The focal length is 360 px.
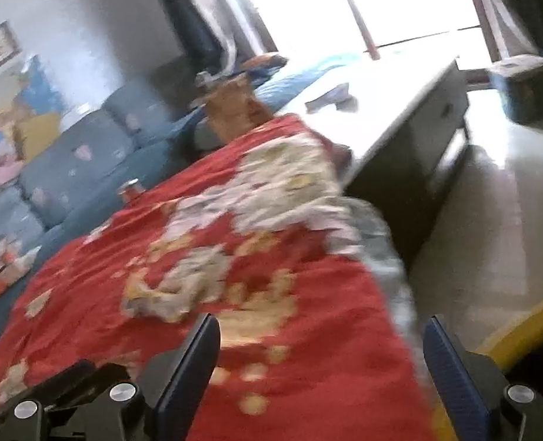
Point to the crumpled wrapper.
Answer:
[172,290]

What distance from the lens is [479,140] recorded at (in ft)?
4.438

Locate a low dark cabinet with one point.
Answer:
(419,137)

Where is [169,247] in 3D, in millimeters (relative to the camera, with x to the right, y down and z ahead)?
(-143, 36, 489)

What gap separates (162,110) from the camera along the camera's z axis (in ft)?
9.286

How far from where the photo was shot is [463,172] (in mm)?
1245

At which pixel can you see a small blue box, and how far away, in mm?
(525, 87), 1168 mm

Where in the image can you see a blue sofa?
(48, 173)

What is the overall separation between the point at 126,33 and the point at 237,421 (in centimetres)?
357.7

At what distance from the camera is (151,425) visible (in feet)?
0.235

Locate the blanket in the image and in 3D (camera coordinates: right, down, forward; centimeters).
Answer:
(266, 431), at (-0.7, 12.8, 19.4)

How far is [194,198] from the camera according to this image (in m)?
0.603

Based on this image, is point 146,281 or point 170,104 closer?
point 146,281

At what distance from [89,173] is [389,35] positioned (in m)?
2.336

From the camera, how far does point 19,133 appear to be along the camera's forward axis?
2.347 meters

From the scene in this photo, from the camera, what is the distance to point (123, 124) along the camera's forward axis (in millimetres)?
2689

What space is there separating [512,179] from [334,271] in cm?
114.1

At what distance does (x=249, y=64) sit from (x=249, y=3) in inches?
20.75

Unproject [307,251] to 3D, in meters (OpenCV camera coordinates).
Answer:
(0.031, 0.028, 0.316)

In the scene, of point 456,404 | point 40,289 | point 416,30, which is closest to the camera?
point 456,404

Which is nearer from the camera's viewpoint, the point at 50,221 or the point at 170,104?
the point at 50,221

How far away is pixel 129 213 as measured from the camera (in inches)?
28.94
